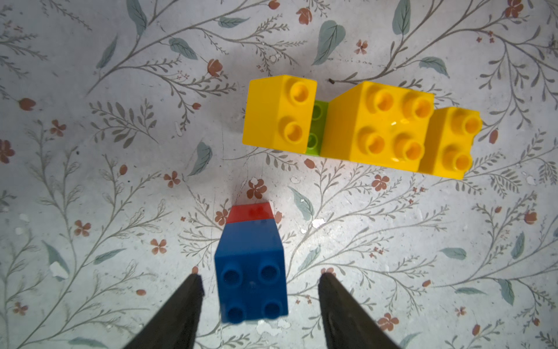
The spot at (x=201, y=329) appears at a camera distance of 169mm.
Measured from the camera, the spot at (x=187, y=169) is 152mm away.
As for the spot at (x=426, y=119) and the spot at (x=90, y=301), the farther away is the spot at (x=90, y=301).
The spot at (x=90, y=301) and the spot at (x=462, y=309) are 321mm apart.
From where the picture was taken, the spot at (x=345, y=174) is about 156mm away.
